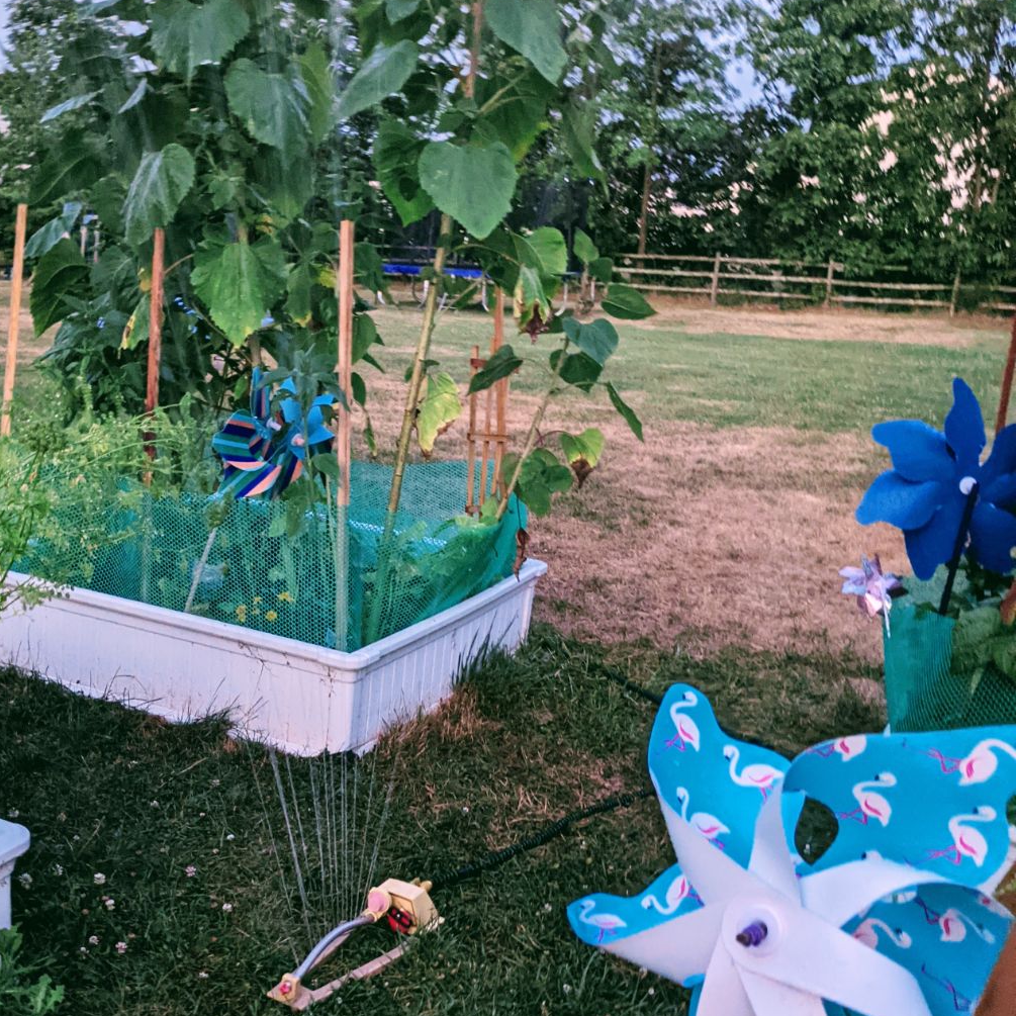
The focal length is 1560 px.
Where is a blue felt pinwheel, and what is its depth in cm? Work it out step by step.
Position in the image: (271, 439)
Edges: (225, 487), (322, 393)
Size in the image = sqrt((322 - 225)**2 + (487 - 393)**2) = 135 px
Real size ~ 30.6 cm
Distance = focal length * real size / size in the image = 1560 * 30.6 / 135 = 353.6 cm
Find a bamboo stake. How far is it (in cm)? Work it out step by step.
Position in the image: (344, 426)
Edges: (341, 649), (347, 218)
Size in the image = sqrt((347 - 341)**2 + (649 - 218)**2) = 431 px
Real size ~ 92.9 cm
Distance = focal length * real size / size in the image = 1560 * 92.9 / 431 = 336.3 cm
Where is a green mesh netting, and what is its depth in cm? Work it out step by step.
Position in the image: (280, 558)
Edges: (33, 553), (514, 553)
Size in the image = 514 - 33 = 481 px
Real size ~ 113.0 cm
Distance = focal length * real size / size in the image = 1560 * 113.0 / 481 = 366.5 cm
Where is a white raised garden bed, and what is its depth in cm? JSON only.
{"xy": [260, 663], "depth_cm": 351.6}
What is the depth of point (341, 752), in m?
3.48
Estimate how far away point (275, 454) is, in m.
3.54
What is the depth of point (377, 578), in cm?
362.9
